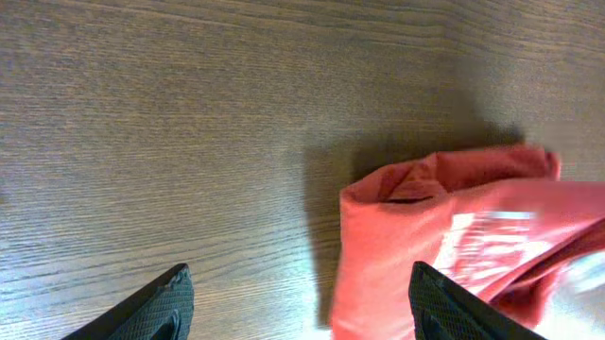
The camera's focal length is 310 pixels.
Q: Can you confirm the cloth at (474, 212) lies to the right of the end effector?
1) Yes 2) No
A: 1
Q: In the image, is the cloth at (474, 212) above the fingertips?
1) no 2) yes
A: 2
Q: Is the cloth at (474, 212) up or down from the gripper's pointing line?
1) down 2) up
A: 1
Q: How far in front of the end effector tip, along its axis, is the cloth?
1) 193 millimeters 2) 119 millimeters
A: 2
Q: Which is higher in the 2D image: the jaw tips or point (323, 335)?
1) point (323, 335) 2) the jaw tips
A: 2
